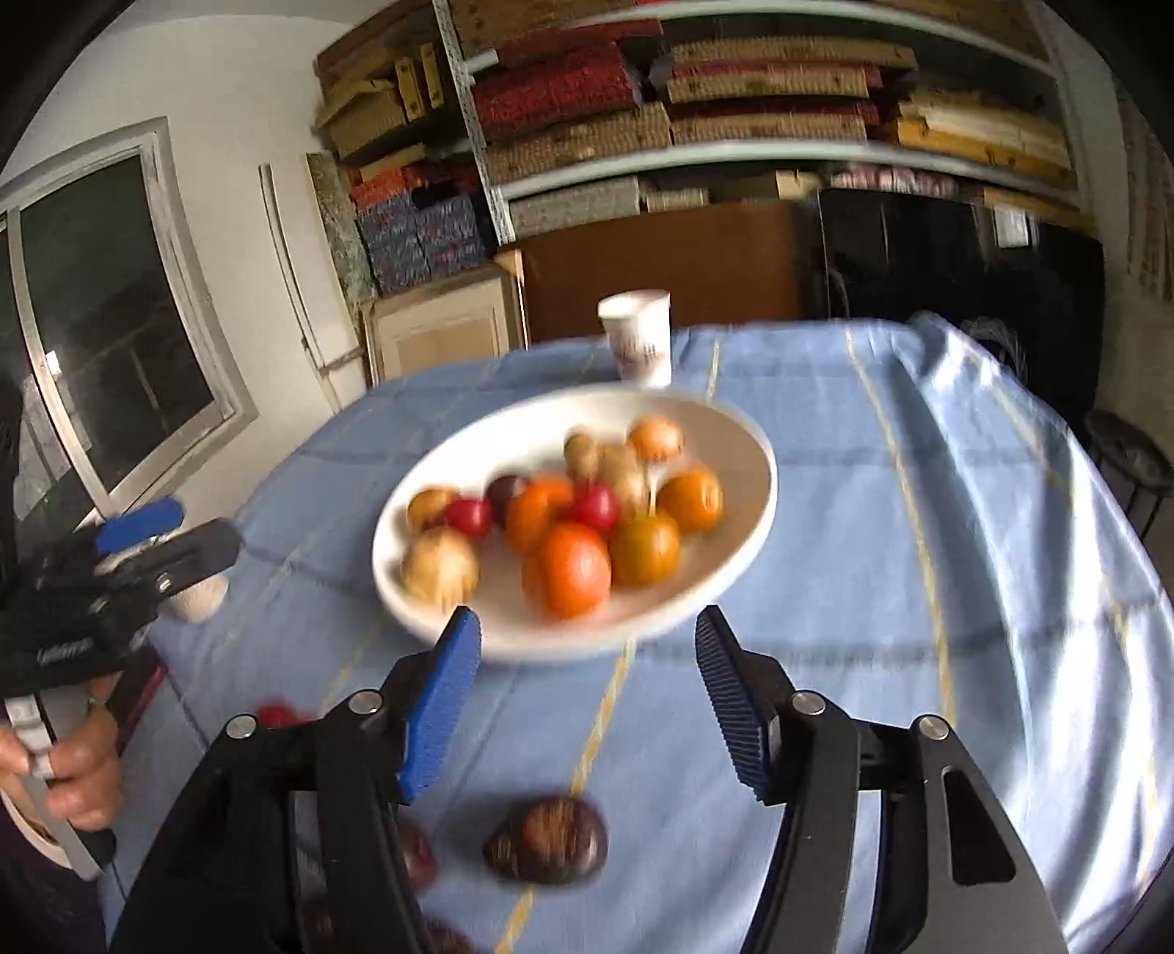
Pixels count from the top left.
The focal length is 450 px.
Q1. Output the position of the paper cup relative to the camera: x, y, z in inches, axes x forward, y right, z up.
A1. (15.7, 1.6, 6.7)

